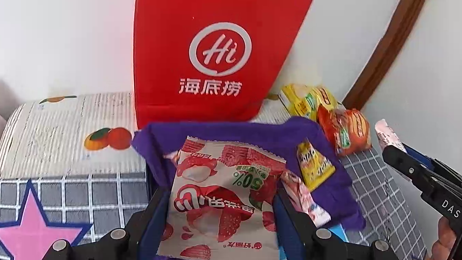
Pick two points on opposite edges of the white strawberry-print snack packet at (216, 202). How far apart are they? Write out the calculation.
Actual size ≈ 5.4 cm
Edges: (170, 197), (272, 208)
Size in pixels = sqrt((272 - 170)^2 + (208 - 197)^2) = 103 px
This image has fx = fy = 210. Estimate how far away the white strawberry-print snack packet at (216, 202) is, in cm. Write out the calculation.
Distance = focal length * actual size / size in pixels = 210 * 5.4 / 103 = 11.0 cm
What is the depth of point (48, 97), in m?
0.325
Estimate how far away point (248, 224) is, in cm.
10.0
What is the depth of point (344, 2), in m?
0.358
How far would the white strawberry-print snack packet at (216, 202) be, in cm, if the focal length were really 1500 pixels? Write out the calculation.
Distance = focal length * actual size / size in pixels = 1500 * 5.4 / 103 = 78.6 cm
